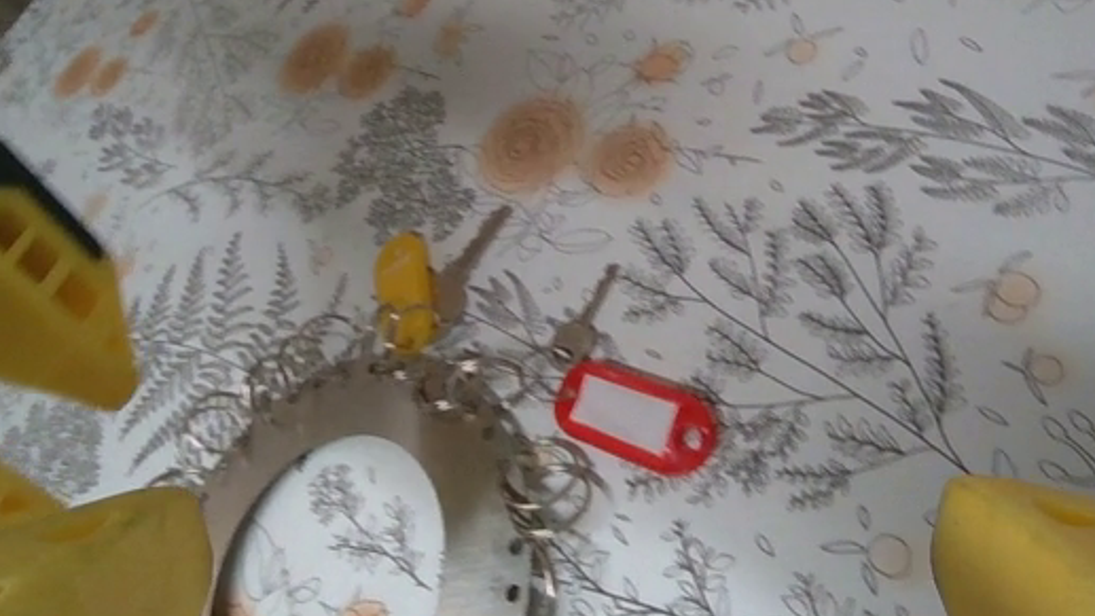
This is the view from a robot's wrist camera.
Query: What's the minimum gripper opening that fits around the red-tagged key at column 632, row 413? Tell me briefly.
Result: The red-tagged key at column 632, row 413: about 23 millimeters.
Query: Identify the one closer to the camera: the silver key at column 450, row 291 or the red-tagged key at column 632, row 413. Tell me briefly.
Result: The red-tagged key is nearer the lens.
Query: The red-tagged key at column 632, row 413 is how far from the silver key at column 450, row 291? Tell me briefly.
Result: About 83 millimeters.
